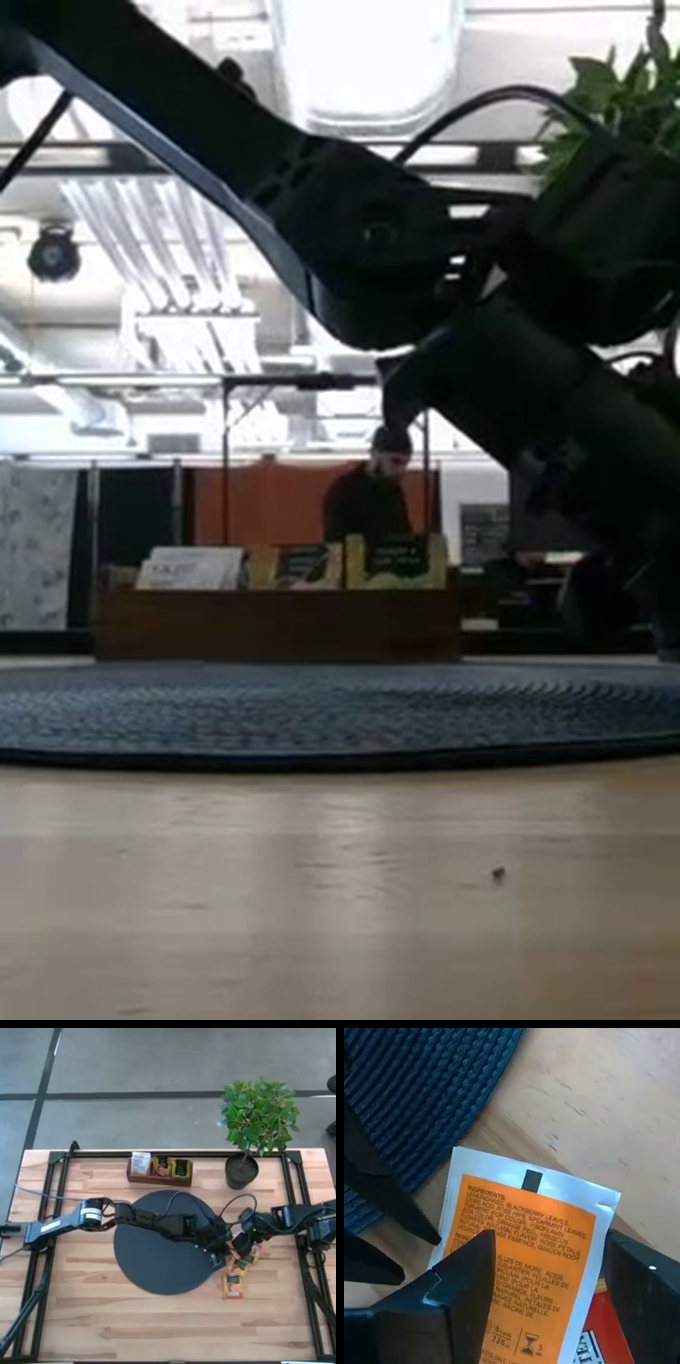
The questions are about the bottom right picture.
Do you need to move left to be aligned with the red sachet located at (x=602, y=1331)? True or false?
false
What is the up/down distance the TCP must travel in the tool frame to align with the red sachet located at (x=602, y=1331)? In mm, please.
29 millimeters down
